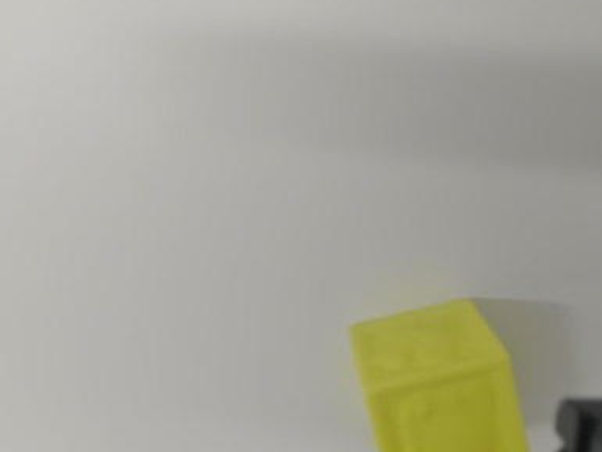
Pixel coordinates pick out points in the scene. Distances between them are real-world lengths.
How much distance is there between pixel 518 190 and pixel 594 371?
0.09 metres

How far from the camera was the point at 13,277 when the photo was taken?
33.1 cm

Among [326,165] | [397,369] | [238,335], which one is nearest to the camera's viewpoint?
[397,369]

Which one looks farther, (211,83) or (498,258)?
(498,258)

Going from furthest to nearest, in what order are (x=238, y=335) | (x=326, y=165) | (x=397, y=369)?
(x=238, y=335) > (x=326, y=165) > (x=397, y=369)

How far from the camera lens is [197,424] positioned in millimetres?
356

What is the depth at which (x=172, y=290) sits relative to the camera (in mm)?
337

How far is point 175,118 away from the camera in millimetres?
315

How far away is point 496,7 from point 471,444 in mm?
167

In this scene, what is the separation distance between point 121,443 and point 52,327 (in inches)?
2.48

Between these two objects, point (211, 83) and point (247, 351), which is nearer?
point (211, 83)

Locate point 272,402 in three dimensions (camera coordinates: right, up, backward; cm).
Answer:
(-1.3, -7.9, -35.5)

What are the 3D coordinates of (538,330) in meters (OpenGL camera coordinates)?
(0.102, -0.045, -0.350)

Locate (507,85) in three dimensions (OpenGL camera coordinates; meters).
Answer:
(0.081, 0.056, -0.318)

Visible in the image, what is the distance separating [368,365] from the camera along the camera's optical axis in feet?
1.02

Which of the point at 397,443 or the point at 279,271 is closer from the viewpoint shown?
the point at 397,443

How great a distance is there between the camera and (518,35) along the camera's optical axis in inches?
12.28

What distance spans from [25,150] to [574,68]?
220mm

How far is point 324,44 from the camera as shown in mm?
309

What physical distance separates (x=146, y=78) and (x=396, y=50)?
0.325 feet

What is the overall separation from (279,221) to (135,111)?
74 mm

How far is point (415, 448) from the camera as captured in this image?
1.003ft

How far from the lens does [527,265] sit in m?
0.34
